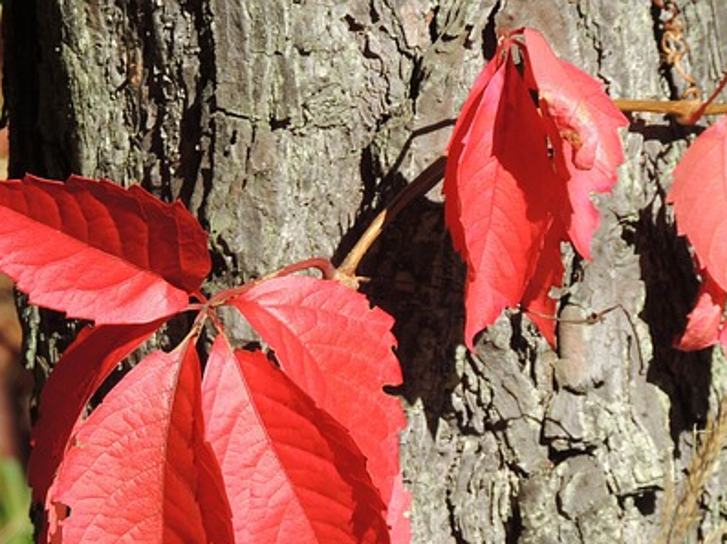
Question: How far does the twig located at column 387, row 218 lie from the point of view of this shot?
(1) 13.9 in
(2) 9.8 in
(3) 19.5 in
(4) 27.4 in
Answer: 3

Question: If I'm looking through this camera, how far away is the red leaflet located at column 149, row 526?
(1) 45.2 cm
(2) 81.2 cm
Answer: 1

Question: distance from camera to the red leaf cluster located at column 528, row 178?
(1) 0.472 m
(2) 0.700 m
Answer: 1

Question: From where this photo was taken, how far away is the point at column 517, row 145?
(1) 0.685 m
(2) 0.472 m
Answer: 2

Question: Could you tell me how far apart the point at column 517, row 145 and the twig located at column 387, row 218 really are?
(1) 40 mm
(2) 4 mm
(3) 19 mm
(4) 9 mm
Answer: 1

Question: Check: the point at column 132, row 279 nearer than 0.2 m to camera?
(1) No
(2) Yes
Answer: 1

